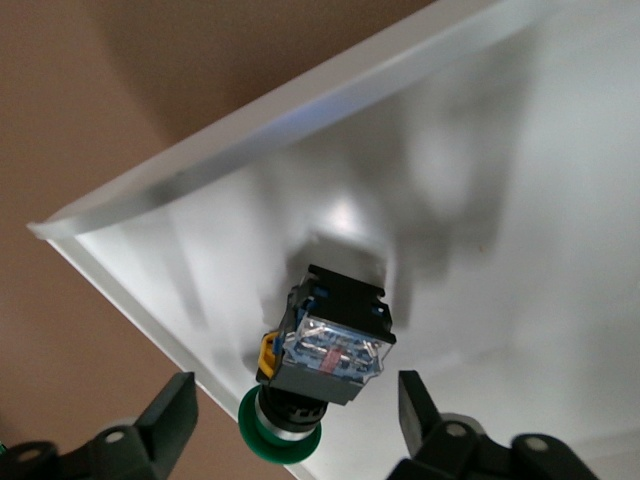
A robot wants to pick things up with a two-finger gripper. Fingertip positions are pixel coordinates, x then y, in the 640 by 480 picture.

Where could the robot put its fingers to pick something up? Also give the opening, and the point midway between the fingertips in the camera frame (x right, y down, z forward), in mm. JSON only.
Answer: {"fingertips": [[234, 321], [411, 325]], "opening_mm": 71, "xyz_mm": [0, 33, 155]}

